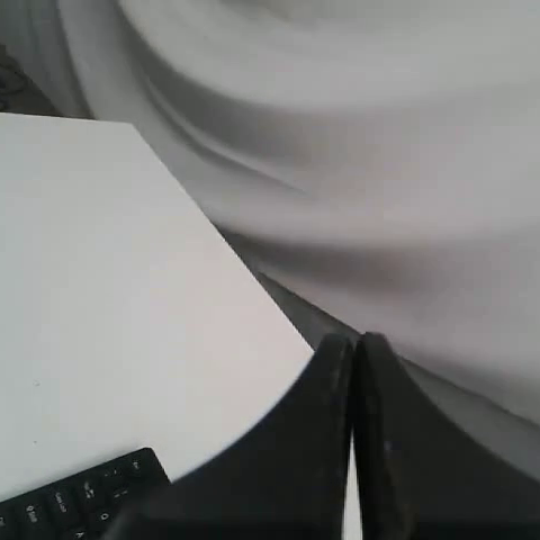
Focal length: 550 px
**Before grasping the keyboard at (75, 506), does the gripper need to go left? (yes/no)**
Yes.

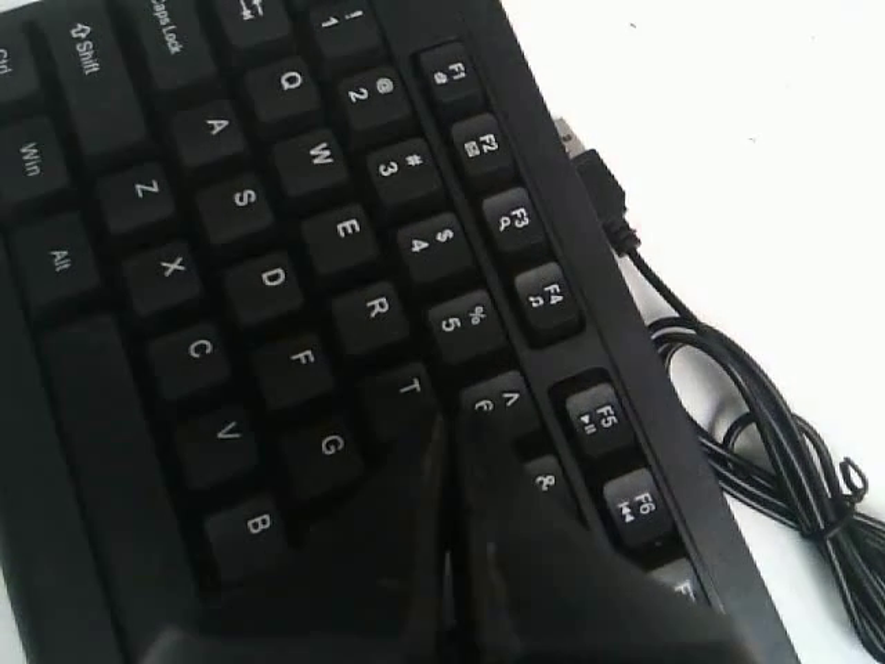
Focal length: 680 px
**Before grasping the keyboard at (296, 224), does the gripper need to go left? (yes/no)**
Yes.

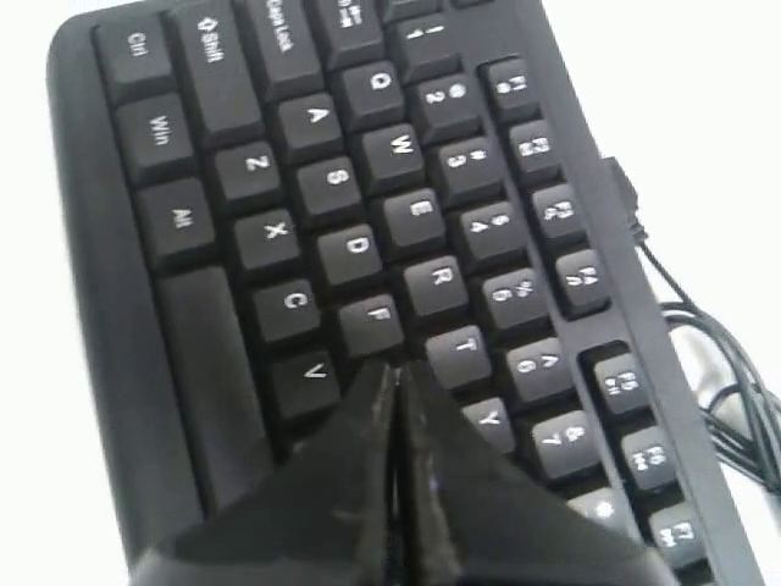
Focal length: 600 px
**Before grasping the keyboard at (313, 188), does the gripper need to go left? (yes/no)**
Yes.

